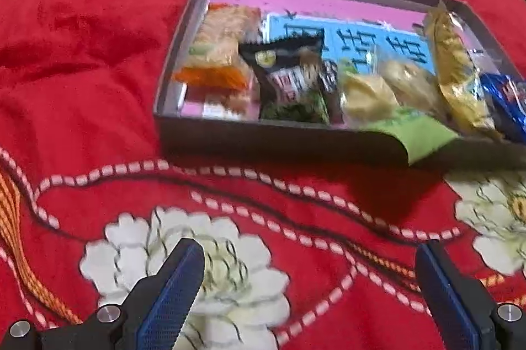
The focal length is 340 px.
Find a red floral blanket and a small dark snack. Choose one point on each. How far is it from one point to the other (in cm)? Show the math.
Red floral blanket: pixel (30, 195), depth: about 14.1 cm
Small dark snack: pixel (287, 65), depth: about 18.7 cm
Difference in the image plane: about 16.1 cm
Depth difference = 18.7 - 14.1 = 4.6 cm
Distance = sqrt(difference in the image plane^2 + depth difference^2) = sqrt(16.1^2 + 4.6^2) = 16.7 cm
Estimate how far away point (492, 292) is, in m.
0.17
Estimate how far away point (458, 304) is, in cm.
7.8
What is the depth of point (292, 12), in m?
0.31
